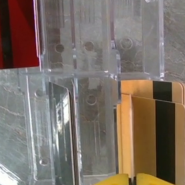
closest to cam between the red card seen at (14,7) and point (19,128)? Answer: the red card seen at (14,7)
closest to cam between point (102,106) and point (181,90)? Answer: point (181,90)
closest to cam between point (173,162) and point (55,174)? Answer: point (173,162)
Has point (17,154) got more than 13 cm of space between it and the camera? Answer: yes
Please report the distance between the lens and point (102,57). Answer: about 21.7 cm
